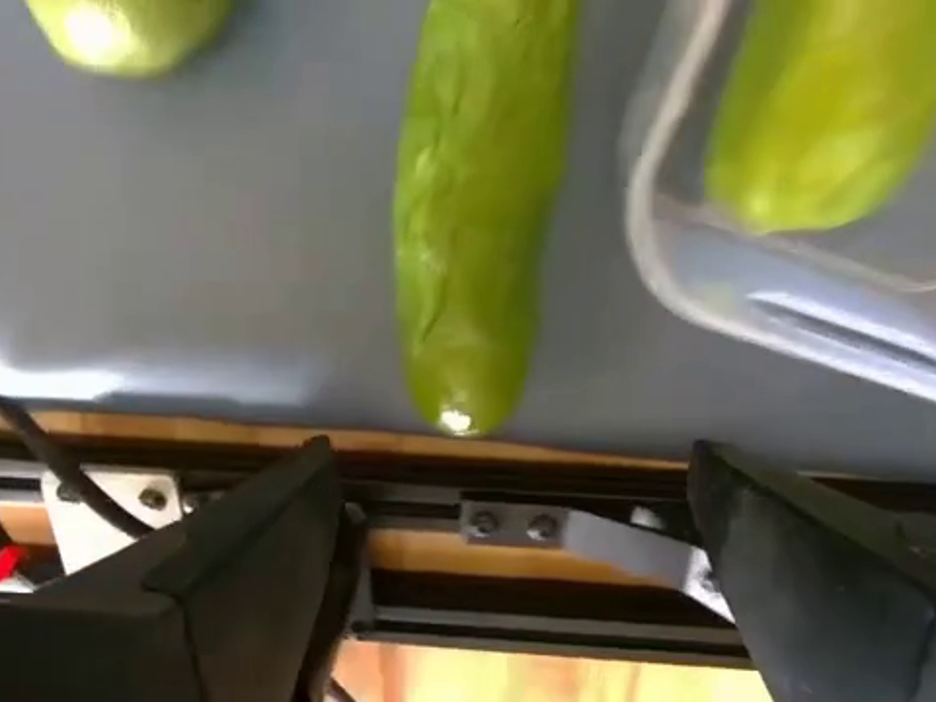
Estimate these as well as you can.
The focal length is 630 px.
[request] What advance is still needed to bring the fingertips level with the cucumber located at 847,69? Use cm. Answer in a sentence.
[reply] Along the tool axis, the cucumber located at 847,69 sits beyond the tool tip by 6.3 cm.
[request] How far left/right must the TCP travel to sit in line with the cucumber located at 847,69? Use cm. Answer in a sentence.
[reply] Lining my fingers up with the cucumber located at 847,69 takes a sideways move of 8.0 cm right.
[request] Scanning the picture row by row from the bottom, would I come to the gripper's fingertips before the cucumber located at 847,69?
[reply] Yes.
